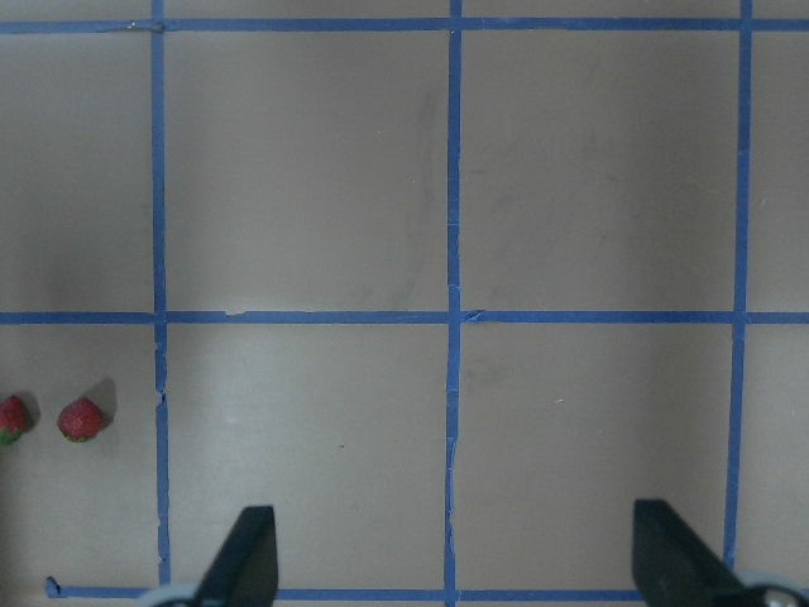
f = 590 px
I want to know the distance between the gripper fingertips and the strawberry @ (80, 423). Answer in mm. Return JSON.

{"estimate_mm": 410}

